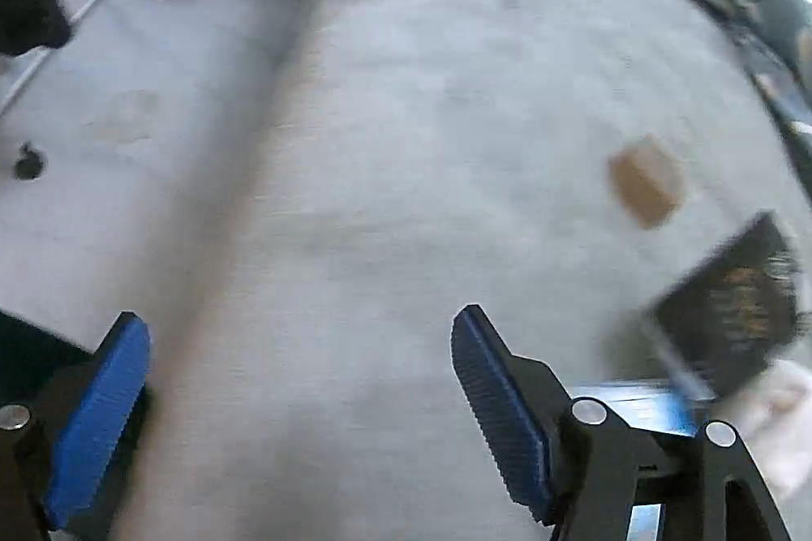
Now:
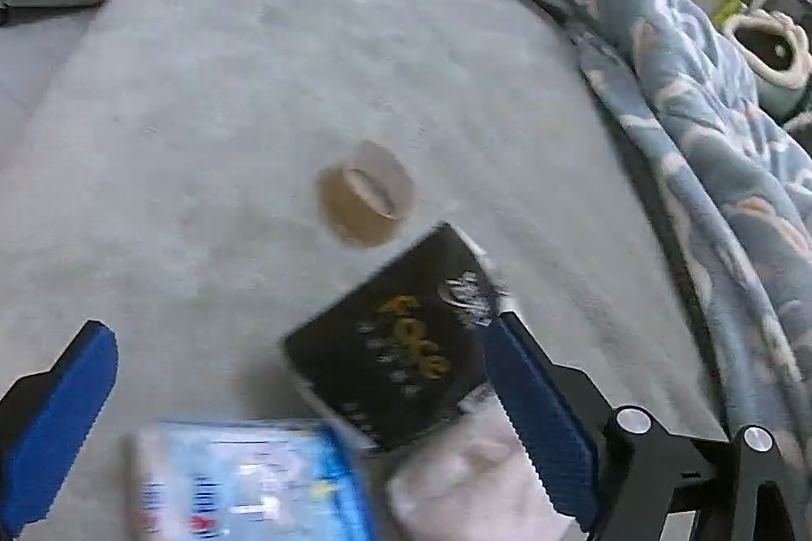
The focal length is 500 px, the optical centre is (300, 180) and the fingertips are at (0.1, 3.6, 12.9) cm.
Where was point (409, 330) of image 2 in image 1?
[742, 297]
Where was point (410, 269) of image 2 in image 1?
[744, 247]
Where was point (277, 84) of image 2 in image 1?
[540, 72]
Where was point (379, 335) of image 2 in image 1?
[722, 301]
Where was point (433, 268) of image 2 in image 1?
[759, 246]
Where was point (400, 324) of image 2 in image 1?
[736, 291]
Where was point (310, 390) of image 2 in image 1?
[669, 351]
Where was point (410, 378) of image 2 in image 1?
[742, 337]
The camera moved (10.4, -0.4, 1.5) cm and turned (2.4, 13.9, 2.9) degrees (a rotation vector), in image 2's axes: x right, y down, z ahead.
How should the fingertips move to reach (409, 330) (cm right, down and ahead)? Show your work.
Same point in image 1: (742, 297)
Lens distortion: too large to triangulate
Depth ≈ 15.2 cm
Right of the camera ≈ 3.5 cm
Down from the camera ≈ 4.8 cm
From the fingertips = (right, down, depth) − fingertips = (3.5, 4.8, 15.2) − (0.1, 3.6, 12.9) = (3.4, 1.2, 2.3) cm
Would closing now pinch that exact spot? no
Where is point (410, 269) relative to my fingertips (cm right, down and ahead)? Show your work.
Same point in image 1: (744, 247)
Lens distortion: too large to triangulate
Depth ≈ 15.8 cm
Right of the camera ≈ 3.6 cm
Down from the camera ≈ 2.9 cm
From the fingertips = (right, down, depth) − fingertips = (3.6, 2.9, 15.8) − (0.1, 3.6, 12.9) = (3.5, -0.7, 2.9) cm
Would closing now pinch that exact spot? no
